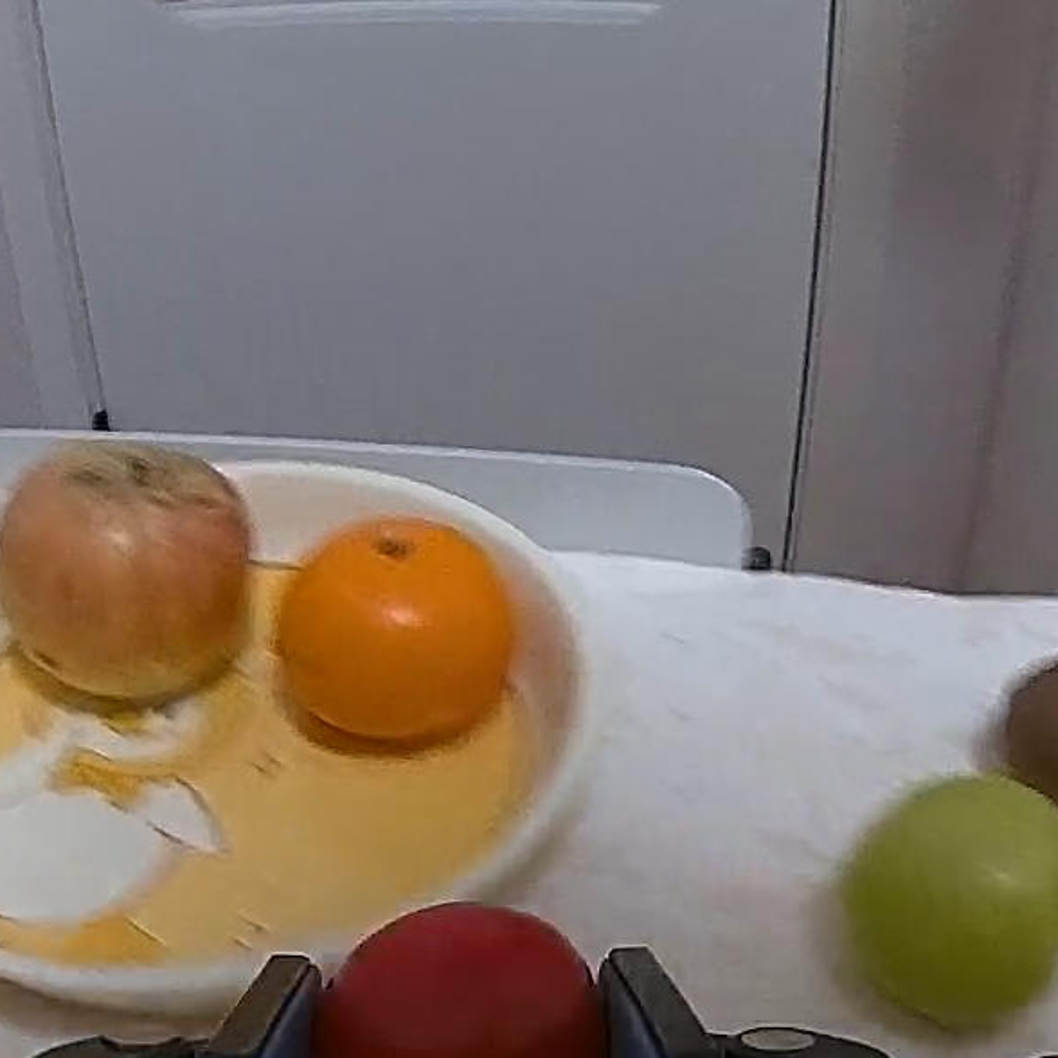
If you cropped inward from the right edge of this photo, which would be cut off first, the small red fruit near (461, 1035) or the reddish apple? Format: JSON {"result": "the small red fruit"}
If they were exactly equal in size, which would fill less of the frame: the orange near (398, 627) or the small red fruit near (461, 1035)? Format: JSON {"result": "the orange"}
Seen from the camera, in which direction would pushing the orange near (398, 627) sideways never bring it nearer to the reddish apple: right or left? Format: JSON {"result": "right"}
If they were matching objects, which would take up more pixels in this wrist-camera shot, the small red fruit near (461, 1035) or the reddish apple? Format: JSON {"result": "the small red fruit"}
